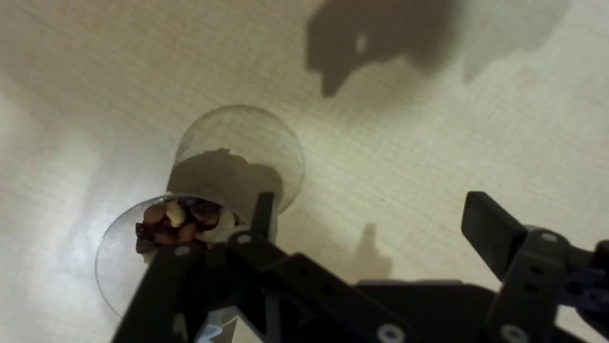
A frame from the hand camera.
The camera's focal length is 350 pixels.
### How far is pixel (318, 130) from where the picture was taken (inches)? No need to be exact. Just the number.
10

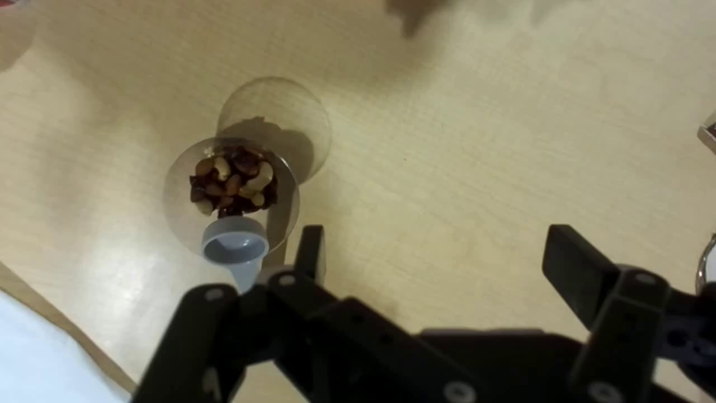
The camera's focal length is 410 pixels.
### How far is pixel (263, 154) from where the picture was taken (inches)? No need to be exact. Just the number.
13

